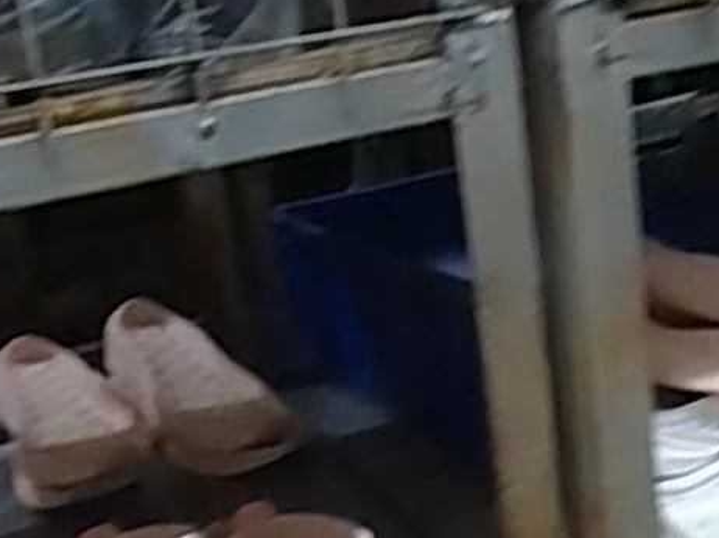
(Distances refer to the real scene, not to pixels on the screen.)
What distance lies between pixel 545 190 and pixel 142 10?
0.213 m

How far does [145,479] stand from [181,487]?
0.033m

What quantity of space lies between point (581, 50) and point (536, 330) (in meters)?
0.143

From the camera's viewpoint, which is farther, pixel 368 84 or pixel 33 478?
pixel 33 478

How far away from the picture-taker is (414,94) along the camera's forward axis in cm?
52.3

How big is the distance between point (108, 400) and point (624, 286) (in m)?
0.622

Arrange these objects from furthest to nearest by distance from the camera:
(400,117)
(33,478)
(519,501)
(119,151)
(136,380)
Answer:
(136,380) → (33,478) → (519,501) → (400,117) → (119,151)

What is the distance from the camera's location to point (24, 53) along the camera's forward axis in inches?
18.23

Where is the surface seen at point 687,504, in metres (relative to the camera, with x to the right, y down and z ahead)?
(0.224, 0.161, 0.776)

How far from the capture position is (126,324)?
1.169 metres

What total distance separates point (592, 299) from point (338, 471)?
0.501 metres

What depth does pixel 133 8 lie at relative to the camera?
488 millimetres

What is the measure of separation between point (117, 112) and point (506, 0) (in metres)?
0.190

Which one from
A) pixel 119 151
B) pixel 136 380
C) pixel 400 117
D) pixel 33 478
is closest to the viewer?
pixel 119 151

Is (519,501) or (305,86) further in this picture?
(519,501)

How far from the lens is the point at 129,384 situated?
44.32 inches

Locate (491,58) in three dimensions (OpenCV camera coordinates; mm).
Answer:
(62, -100, 530)

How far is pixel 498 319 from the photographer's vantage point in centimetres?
56.0

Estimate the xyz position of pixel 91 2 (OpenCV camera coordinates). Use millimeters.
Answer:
(-119, -118, 492)

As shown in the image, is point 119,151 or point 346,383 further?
point 346,383

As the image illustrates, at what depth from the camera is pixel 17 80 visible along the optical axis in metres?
0.465

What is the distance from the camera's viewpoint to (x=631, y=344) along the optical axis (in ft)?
1.996

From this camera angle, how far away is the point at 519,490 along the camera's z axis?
1.939ft
